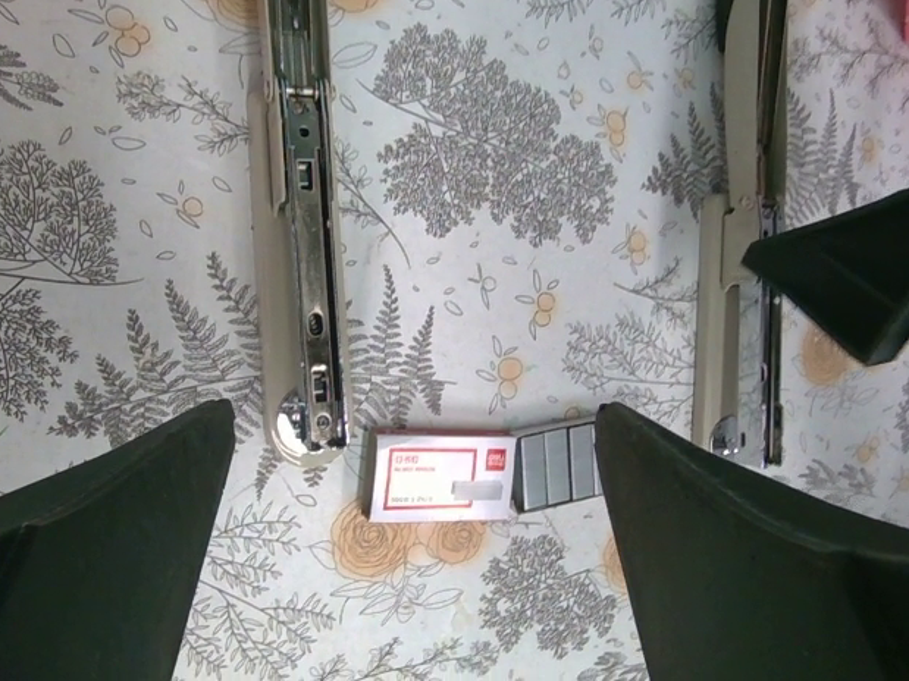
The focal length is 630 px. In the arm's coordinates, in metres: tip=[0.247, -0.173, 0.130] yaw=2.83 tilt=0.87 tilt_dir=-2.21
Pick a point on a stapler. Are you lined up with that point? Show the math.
Stapler: at (298, 263)
Spot straight below the gripper: (327, 369)
Offset right in the picture ≈ -0.011 m
Offset up in the picture ≈ 0.040 m
Picture right, in the arm's axes = (cos(yaw), sin(yaw)) = (cos(2.83), sin(2.83)) = (-0.952, 0.307)
Picture up, in the arm's axes = (-sin(yaw), cos(yaw)) = (-0.307, -0.952)
Move = offset right × picture right + offset up × picture up = -0.011 × (-0.952, 0.307) + 0.040 × (-0.307, -0.952) = (-0.002, -0.041) m
Goal = tip + move = (0.247, -0.173) + (-0.002, -0.041) = (0.245, -0.214) m
Distance to move = √((-0.002)² + (-0.041)²) = 0.041 m
Lined up (within 0.02 m)? 0.041 ≥ 0.02, so no
